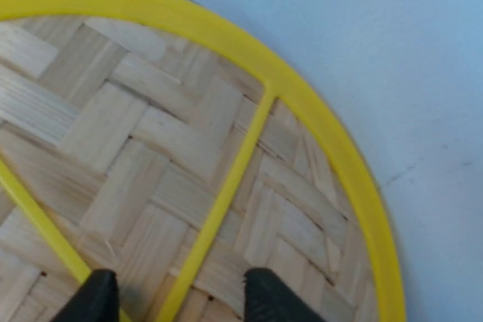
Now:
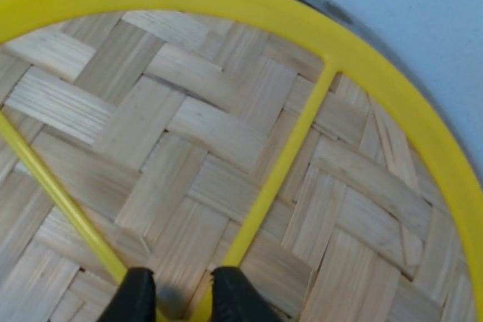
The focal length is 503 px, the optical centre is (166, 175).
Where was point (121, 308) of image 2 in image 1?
on the gripper
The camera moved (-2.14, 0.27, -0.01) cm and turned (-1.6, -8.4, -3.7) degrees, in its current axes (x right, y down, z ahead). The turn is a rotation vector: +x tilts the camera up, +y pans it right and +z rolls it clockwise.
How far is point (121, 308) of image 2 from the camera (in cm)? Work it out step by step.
Match in image 1: it moves with the camera, so can't triangulate
Estimated depth ≈ 9.5 cm
